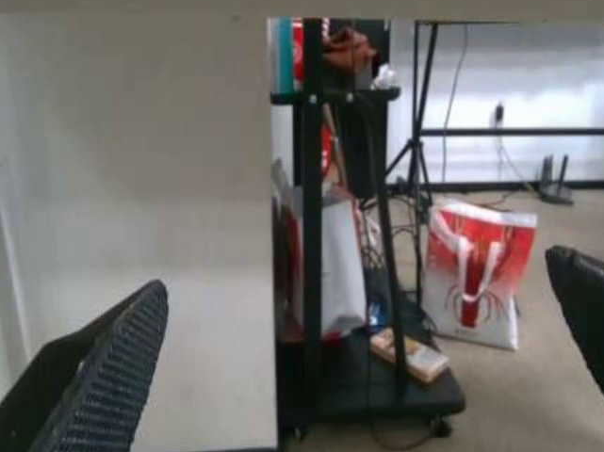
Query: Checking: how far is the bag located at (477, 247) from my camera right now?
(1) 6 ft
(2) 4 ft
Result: 2
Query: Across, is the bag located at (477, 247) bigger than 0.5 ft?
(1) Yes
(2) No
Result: 1
